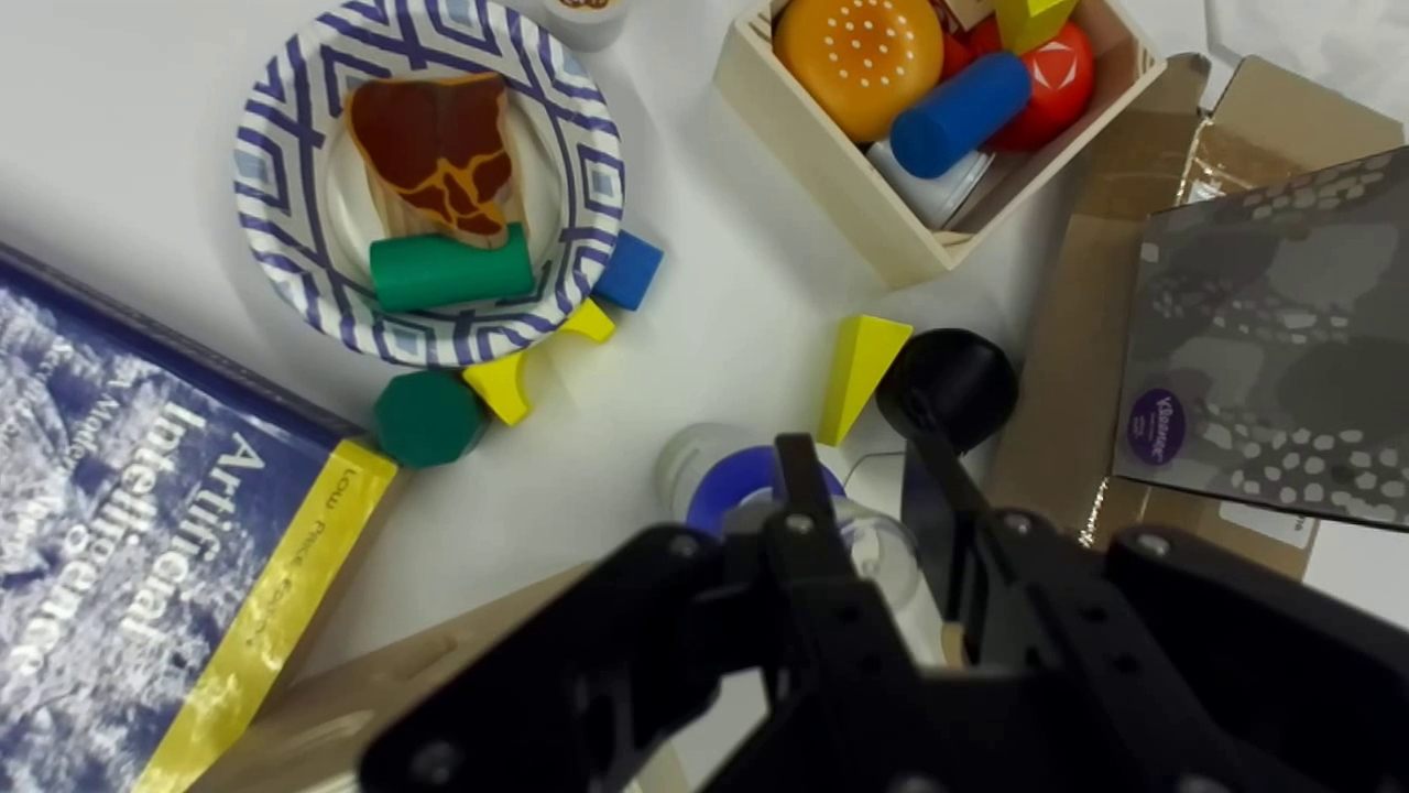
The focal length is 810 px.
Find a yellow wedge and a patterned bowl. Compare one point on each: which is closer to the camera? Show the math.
Yellow wedge: pixel (862, 376), depth ≈ 36.4 cm
Patterned bowl: pixel (276, 198), depth ≈ 31.9 cm
Compare the depths: 31.9 < 36.4
Answer: patterned bowl
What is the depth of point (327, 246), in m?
0.339
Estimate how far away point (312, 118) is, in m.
0.330
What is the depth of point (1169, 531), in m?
0.120
